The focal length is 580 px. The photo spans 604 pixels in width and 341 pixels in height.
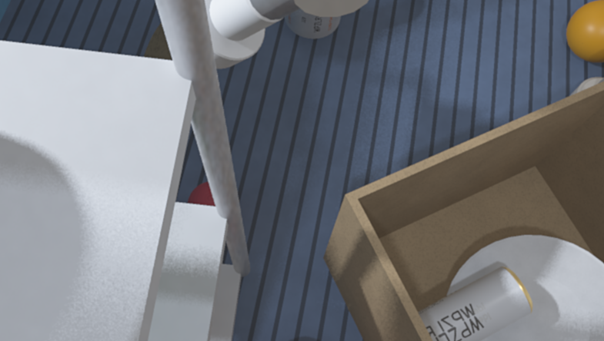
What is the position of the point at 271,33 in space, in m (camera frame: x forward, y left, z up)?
(0.775, 0.041, 0.185)

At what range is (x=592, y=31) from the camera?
2.380 feet

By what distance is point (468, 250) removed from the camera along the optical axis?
672 millimetres

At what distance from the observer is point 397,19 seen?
79.3cm

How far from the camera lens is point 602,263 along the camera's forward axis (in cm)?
56.7

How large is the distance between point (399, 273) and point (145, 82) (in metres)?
0.47

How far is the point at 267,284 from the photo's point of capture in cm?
65.0

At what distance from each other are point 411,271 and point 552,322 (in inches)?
6.12

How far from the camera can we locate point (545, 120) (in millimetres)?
512

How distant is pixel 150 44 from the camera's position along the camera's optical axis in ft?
2.01

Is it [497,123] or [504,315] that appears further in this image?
[497,123]

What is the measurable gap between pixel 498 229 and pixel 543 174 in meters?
0.09

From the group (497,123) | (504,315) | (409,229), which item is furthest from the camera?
(497,123)

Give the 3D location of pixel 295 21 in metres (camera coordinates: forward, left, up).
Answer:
(0.747, 0.008, 0.193)

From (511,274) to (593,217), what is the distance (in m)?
0.16

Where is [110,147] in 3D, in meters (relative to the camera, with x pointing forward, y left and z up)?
(0.239, 0.079, 0.010)

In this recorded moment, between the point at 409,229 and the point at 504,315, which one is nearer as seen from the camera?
the point at 504,315

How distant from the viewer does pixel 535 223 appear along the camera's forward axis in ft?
2.26

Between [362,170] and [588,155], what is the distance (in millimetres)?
252

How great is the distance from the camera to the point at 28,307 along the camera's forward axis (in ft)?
0.70

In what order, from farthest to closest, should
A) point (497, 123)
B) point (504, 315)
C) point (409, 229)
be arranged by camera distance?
point (497, 123) > point (409, 229) > point (504, 315)

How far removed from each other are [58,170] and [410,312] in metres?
0.28
